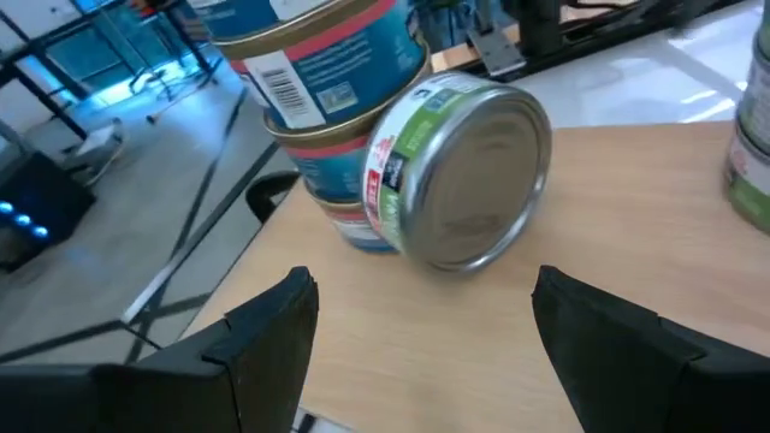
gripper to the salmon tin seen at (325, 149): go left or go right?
left
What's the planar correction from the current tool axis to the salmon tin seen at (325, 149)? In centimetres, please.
left 3.7 cm, up 2.7 cm
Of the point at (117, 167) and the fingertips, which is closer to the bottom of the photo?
the fingertips
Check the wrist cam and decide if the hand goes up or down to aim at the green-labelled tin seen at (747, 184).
up
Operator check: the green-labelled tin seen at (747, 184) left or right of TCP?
right
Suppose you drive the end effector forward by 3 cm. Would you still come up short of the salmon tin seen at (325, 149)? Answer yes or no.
yes
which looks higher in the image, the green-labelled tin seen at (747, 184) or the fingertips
the green-labelled tin seen at (747, 184)
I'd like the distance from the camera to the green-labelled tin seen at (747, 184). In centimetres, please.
15.1 cm
